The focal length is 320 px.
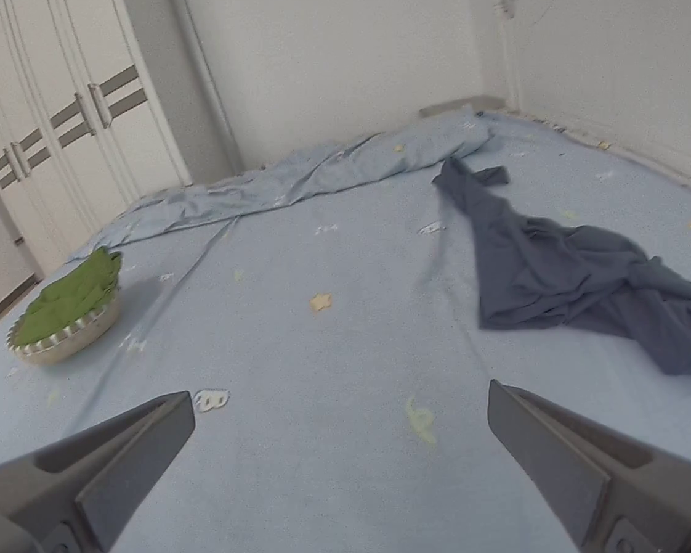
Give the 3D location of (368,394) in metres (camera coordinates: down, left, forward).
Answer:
(0.121, -0.024, 0.321)

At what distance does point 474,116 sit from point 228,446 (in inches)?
41.01

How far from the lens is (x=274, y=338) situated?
429mm

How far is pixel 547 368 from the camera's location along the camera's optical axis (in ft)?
0.93

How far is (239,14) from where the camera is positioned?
4.489 ft

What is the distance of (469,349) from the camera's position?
0.33 meters

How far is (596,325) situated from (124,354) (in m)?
0.67

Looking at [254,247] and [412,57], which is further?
[412,57]

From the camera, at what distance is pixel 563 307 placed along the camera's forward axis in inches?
12.05

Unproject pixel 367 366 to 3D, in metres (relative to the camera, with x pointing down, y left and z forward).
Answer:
(0.100, -0.024, 0.353)

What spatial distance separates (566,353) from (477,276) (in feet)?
0.54

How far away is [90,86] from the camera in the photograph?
1134 mm

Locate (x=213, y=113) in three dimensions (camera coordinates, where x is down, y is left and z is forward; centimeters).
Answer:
(-97.9, 80.5, 168.6)

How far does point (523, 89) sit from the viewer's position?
1023 mm

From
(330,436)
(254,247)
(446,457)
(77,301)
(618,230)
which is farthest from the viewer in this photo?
(254,247)

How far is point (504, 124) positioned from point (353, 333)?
0.99 metres

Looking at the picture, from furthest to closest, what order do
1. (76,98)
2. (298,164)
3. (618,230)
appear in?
(76,98) > (298,164) > (618,230)

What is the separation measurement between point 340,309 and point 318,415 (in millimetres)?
164

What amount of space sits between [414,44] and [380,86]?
30.6 cm

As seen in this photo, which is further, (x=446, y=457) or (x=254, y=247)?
(x=254, y=247)

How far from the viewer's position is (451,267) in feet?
1.50

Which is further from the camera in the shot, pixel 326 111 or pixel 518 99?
pixel 326 111

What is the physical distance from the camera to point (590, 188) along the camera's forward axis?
51.9 cm
